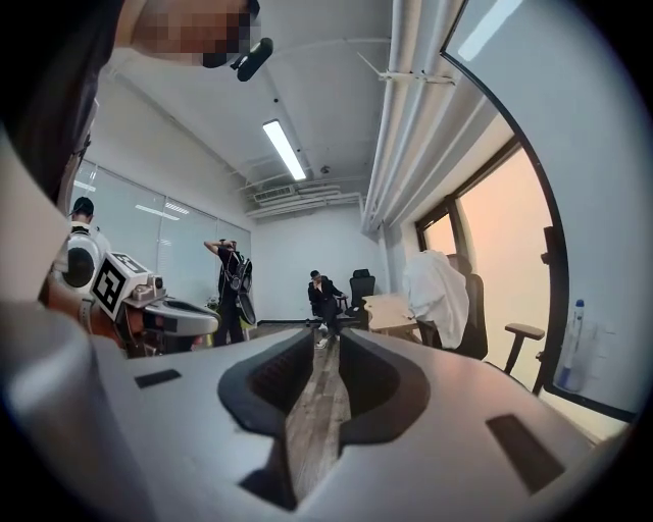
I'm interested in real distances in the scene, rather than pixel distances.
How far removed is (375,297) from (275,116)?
290.7 centimetres

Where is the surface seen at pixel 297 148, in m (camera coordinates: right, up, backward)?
(-0.506, 1.838, -2.327)

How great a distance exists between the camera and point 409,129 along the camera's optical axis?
82.1 cm

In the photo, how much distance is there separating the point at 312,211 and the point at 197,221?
2423 mm

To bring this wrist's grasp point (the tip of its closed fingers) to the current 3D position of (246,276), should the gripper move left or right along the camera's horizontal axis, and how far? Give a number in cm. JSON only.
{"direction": "left", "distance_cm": 115.6}

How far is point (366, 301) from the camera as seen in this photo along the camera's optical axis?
6.290ft

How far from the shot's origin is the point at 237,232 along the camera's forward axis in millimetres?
3112

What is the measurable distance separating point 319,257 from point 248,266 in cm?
170.3

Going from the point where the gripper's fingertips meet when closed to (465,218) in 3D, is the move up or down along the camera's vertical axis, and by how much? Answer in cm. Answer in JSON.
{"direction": "up", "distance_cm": 41.2}

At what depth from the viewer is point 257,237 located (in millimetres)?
3713

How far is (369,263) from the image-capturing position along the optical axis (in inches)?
130.31

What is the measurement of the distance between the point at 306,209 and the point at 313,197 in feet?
1.58

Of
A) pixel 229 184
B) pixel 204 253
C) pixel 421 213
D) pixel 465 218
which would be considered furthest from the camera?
pixel 229 184

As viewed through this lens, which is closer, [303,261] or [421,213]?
[421,213]

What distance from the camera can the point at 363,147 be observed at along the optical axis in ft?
7.79

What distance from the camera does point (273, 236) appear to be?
3.67m

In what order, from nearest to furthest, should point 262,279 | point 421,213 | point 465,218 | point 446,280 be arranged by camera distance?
point 446,280 → point 465,218 → point 421,213 → point 262,279

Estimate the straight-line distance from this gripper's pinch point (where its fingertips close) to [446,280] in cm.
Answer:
92.7

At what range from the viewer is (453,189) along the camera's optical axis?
119.7 cm

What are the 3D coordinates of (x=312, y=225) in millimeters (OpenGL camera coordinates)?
(-333, 690, -3587)

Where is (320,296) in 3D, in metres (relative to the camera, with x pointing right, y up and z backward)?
(-0.118, -0.816, -2.996)

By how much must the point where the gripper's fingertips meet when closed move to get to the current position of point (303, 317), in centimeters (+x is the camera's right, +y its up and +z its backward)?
(-52.9, -138.8, -327.8)

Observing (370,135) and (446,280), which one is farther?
(370,135)

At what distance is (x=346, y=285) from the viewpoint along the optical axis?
3.32 m

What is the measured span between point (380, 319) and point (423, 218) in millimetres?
1698

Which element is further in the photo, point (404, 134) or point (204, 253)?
point (204, 253)

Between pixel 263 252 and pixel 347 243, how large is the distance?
203.5 cm
